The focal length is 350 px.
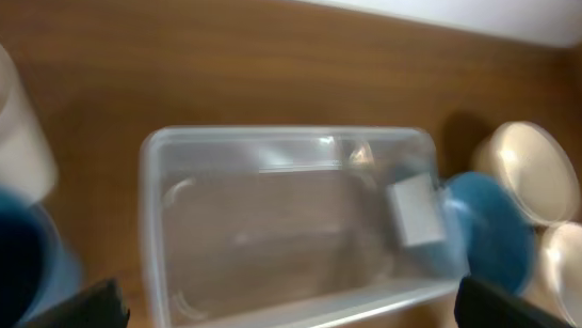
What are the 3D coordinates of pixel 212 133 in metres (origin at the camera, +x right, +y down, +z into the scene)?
(-0.071, -0.028, 0.314)

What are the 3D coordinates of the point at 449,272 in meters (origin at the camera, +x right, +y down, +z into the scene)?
(0.175, 0.121, 0.377)

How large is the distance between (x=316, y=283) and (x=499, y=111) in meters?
0.52

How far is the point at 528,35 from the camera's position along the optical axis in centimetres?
78.1

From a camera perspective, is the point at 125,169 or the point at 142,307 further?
the point at 125,169

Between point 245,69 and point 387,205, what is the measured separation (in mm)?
267

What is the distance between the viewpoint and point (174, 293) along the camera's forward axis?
34.5 centimetres

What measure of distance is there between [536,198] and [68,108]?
0.69 m

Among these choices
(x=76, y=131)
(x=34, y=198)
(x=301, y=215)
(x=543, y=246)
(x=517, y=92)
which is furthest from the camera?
(x=517, y=92)

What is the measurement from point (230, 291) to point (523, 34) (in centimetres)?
83.3

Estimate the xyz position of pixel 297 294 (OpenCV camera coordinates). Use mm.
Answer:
(8, 149, 392)

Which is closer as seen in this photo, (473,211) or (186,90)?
(186,90)

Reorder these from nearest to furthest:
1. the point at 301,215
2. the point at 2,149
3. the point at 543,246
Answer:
the point at 2,149
the point at 301,215
the point at 543,246

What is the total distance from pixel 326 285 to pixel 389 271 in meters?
0.09

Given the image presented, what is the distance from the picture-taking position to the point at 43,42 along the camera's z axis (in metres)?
0.38

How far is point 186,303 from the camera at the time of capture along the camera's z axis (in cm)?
34.6

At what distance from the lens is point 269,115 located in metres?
0.46

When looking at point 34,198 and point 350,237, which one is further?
point 350,237

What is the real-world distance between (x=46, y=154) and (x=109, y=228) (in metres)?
0.09

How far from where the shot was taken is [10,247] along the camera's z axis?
28.2cm

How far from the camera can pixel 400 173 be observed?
44.4cm

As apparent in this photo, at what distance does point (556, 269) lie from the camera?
1.859ft

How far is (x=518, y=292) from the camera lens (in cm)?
43.5
